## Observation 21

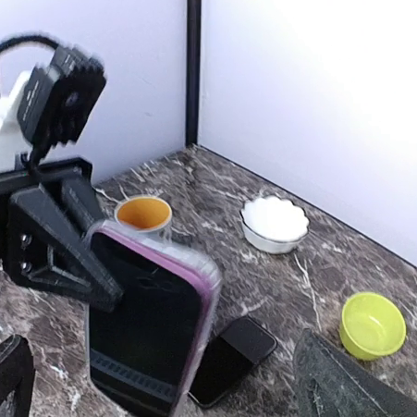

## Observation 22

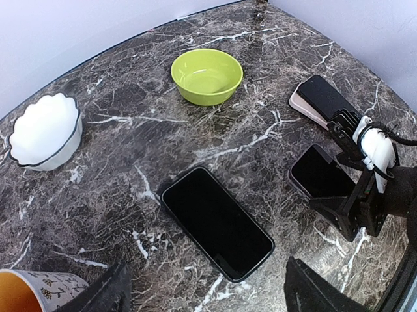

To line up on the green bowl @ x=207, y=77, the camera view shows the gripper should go up.
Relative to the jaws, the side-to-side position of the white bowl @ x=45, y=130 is 27.5 cm left.
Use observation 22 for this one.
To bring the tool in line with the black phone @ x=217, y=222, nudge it right.
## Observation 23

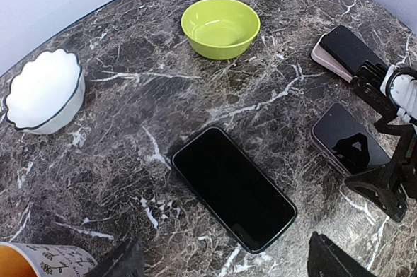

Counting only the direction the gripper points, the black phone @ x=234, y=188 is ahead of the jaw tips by 15.1 cm.
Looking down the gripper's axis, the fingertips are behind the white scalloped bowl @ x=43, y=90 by 24.1 cm.
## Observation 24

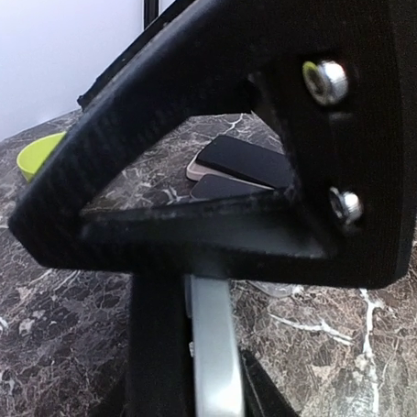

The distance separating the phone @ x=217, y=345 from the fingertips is 4.1 cm.
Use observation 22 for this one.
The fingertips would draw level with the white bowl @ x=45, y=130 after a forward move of 24.5 cm.
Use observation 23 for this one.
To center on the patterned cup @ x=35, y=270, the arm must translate left.
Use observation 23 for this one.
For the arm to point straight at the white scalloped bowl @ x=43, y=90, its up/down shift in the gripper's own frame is 0.8 cm up.
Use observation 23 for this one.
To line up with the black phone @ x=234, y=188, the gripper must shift right.
